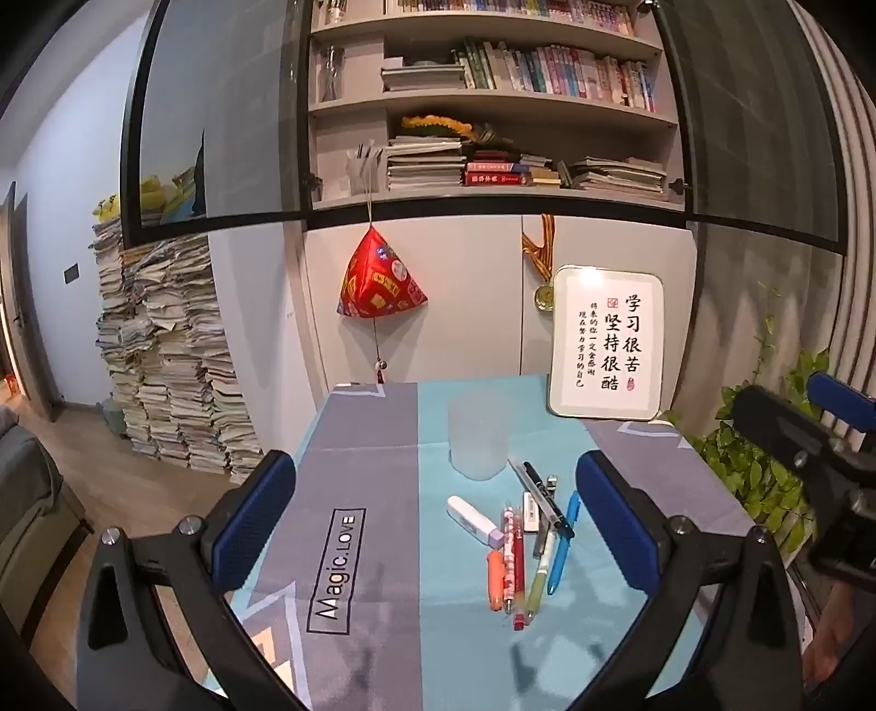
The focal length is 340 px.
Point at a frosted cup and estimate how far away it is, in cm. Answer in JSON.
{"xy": [479, 415], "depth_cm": 36.8}
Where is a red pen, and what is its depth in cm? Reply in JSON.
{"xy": [518, 514], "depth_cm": 32.9}
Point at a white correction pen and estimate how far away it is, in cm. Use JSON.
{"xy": [460, 510], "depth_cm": 32.1}
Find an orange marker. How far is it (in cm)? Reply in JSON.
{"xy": [494, 559], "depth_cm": 27.1}
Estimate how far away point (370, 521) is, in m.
0.34
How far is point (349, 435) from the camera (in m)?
0.49
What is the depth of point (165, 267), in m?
0.77
